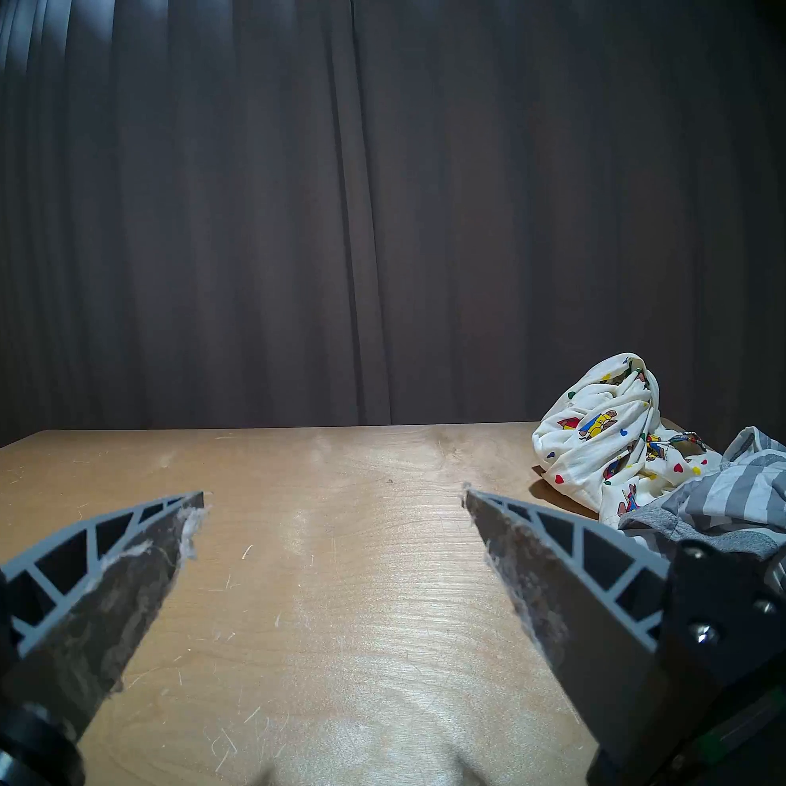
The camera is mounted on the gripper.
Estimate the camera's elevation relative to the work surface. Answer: Roughly 0.218 m.
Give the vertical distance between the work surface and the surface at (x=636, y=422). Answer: Roughly 0.069 m.
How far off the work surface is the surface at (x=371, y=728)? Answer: Roughly 0.000 m.
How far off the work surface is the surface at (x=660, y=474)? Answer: Roughly 0.028 m.
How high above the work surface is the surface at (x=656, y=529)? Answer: Roughly 0.031 m.
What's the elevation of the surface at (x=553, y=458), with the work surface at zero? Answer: Roughly 0.047 m.
